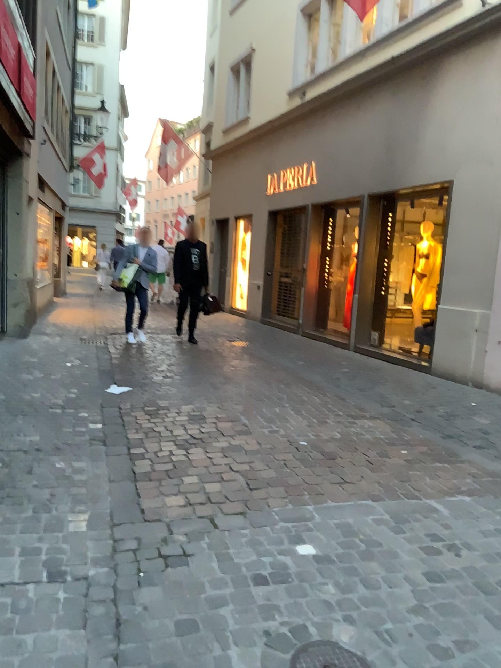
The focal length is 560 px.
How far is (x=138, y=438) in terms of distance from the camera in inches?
154

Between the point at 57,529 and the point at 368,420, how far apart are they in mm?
2828

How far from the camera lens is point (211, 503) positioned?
9.45ft

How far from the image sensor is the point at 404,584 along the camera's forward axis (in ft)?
7.30

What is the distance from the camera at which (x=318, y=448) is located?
3826mm

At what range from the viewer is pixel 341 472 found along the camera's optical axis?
3.41 meters

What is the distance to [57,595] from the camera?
2.05m

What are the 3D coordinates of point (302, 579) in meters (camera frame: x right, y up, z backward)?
(0.21, -1.01, -2.23)

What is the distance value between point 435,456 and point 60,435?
2.60 metres

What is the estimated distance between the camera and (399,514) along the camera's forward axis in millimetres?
2883

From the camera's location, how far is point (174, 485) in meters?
3.10

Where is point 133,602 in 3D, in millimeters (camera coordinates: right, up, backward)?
(-426, -1011, -2037)

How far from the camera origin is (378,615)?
201cm

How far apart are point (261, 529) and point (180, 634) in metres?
0.80

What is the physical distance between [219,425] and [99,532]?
183 centimetres

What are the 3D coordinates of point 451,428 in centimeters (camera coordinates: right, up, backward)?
(165, -83, -456)

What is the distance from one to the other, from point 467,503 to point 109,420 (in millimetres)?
2614
